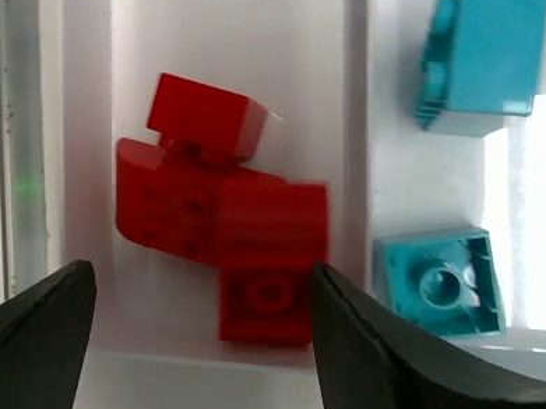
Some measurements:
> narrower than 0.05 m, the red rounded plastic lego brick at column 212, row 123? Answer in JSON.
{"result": true}
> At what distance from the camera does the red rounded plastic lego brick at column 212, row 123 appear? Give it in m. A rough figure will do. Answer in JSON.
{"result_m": 0.17}
